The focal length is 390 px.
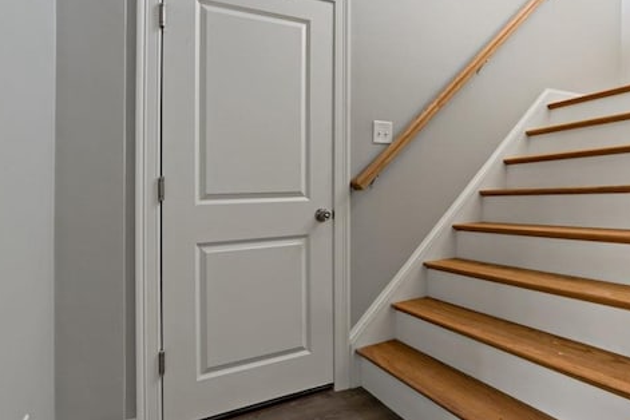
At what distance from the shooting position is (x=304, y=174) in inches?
72.1

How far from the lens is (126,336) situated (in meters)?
1.51

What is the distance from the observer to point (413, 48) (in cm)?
212

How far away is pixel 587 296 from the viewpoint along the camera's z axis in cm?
141

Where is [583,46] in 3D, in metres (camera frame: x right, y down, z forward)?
(2.08, -1.27, 2.91)

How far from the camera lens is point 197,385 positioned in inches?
64.9

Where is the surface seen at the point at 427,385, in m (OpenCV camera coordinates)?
(0.45, 0.70, 1.59)

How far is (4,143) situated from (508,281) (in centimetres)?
181

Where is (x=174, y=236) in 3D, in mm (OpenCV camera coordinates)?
(-559, 101, 1584)

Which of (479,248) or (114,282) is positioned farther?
(479,248)

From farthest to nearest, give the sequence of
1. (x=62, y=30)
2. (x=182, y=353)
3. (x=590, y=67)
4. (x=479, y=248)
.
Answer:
1. (x=590, y=67)
2. (x=479, y=248)
3. (x=182, y=353)
4. (x=62, y=30)

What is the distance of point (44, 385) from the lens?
1288 millimetres

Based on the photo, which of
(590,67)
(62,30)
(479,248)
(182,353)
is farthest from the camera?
(590,67)

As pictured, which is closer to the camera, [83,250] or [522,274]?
[83,250]

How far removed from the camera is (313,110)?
183cm

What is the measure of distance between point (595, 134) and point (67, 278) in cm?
269

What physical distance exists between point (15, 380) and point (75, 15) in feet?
3.82

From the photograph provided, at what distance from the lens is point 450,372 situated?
1.70 meters

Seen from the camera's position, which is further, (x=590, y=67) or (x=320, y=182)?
(x=590, y=67)

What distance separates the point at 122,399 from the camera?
1497 mm

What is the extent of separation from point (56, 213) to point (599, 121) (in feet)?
8.73

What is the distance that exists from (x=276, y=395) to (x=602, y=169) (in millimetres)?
1959

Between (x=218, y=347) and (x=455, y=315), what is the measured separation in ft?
3.57
